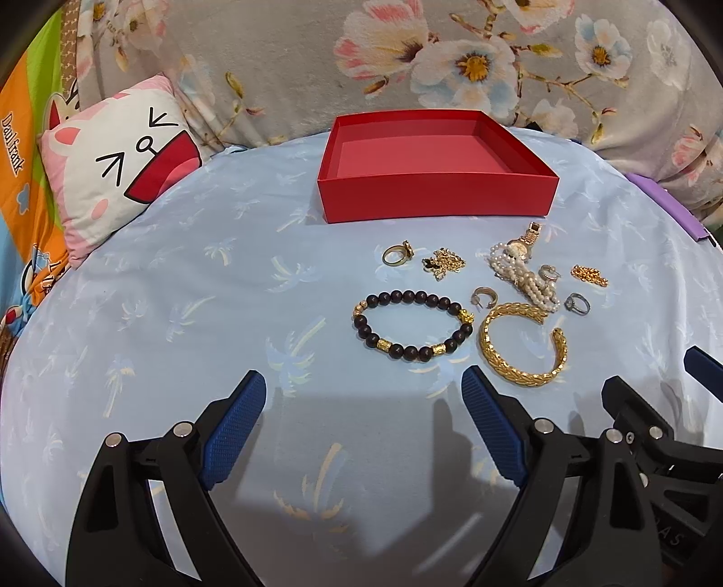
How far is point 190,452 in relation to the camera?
0.061 meters

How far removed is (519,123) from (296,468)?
687 millimetres

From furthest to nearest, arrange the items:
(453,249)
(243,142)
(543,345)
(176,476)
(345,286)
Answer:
(243,142), (453,249), (345,286), (543,345), (176,476)

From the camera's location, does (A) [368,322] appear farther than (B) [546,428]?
Yes

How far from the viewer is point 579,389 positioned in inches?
4.71

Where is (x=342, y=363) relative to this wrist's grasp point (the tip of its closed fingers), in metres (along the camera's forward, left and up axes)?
(0.024, 0.011, -0.005)

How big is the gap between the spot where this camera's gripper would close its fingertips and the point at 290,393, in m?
0.046

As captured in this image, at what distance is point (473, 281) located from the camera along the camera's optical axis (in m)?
0.192

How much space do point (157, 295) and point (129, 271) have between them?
0.329 ft

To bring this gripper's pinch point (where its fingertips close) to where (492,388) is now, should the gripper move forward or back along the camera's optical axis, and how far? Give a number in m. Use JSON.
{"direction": "back", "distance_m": 0.039}

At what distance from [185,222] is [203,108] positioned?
365mm

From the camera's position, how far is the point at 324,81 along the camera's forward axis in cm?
42.5

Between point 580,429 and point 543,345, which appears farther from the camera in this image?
point 543,345

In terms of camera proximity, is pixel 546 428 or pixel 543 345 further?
pixel 543 345

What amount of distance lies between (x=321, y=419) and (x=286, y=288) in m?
0.106

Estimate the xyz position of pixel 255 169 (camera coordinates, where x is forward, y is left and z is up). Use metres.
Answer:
(0.405, 0.176, 0.206)

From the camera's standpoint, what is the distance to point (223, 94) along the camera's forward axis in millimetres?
426

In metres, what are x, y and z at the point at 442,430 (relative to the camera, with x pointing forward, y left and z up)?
(0.120, -0.040, -0.067)

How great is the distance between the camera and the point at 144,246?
29.0 centimetres

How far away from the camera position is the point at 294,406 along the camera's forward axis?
0.137 metres

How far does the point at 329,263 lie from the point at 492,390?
16.2cm

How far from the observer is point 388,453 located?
0.115 m

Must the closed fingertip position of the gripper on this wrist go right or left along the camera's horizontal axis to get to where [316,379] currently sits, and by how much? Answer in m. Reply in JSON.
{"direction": "left", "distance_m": 0.025}

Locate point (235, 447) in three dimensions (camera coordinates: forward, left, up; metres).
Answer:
(0.078, 0.044, -0.053)

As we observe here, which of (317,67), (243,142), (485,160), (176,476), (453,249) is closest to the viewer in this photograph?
(176,476)

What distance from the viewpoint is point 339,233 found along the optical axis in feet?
0.826

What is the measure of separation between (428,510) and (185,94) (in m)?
0.789
